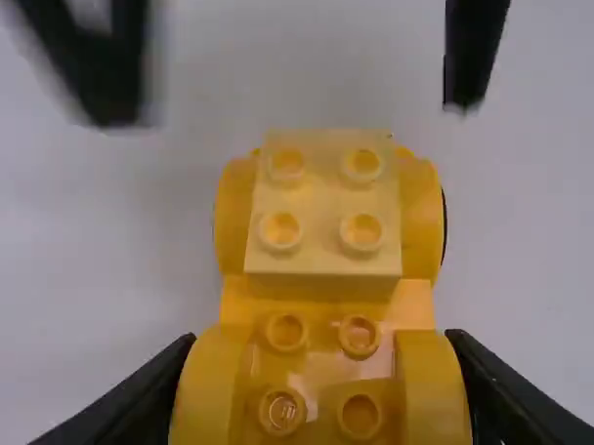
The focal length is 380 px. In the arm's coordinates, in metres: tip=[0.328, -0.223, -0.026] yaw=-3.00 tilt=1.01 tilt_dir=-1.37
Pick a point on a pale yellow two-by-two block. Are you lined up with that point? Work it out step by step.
Pale yellow two-by-two block: at (322, 201)
Going straight down, the gripper lands at: (322, 352)
Error right in the image ≈ 0.003 m
Error up in the image ≈ 0.025 m
Image right, in the arm's axes = (cos(yaw), sin(yaw)) = (cos(-3.00), sin(-3.00)) = (-0.990, -0.141)
Image up, in the arm's axes = (-sin(yaw), cos(yaw)) = (0.141, -0.990)
Move = error right · image right + error up · image up = 0.003 · (-0.990, -0.141) + 0.025 · (0.141, -0.990) = (0.001, -0.025) m
Goal = tip + move = (0.328, -0.223) + (0.001, -0.025) = (0.329, -0.248) m
Length of the move = √(0.001² + (-0.025)²) = 0.025 m
Lined up (within 0.02 m)? 0.025 ≥ 0.02, so no
